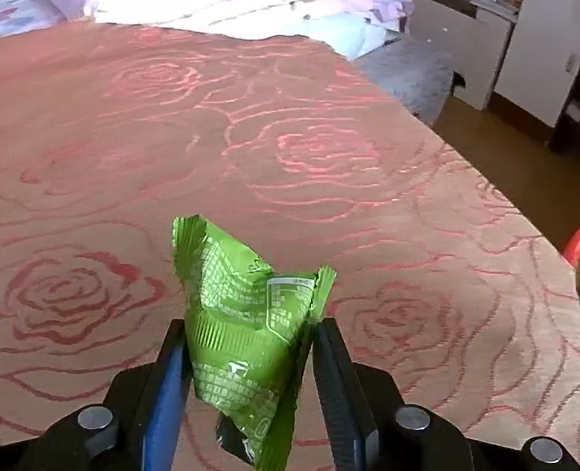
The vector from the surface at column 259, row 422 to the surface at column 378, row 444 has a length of 3.7 cm.
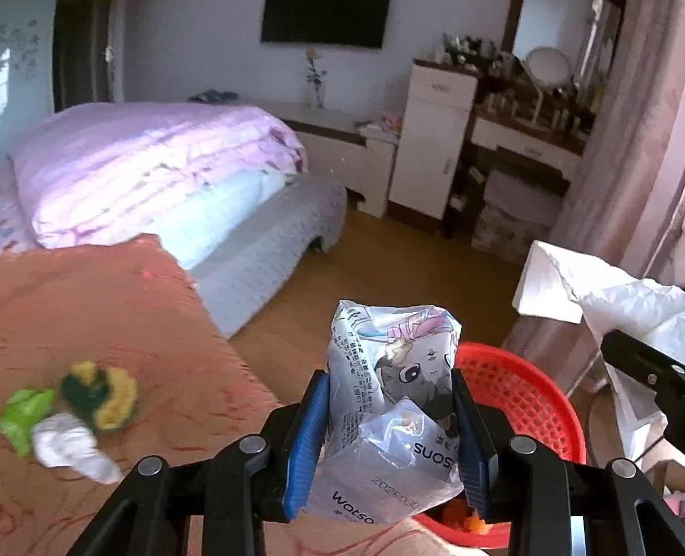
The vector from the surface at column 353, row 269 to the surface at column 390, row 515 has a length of 125.5 cm.
